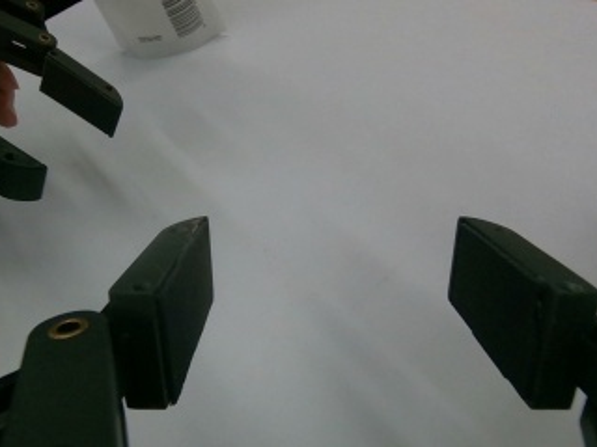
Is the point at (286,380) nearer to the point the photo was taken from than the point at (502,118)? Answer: yep
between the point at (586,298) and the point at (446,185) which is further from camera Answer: the point at (446,185)
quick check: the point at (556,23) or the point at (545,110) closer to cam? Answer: the point at (545,110)
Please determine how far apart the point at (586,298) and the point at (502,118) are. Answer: 191mm
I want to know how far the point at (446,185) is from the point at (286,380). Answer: 125mm
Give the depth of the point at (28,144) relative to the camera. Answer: 301mm
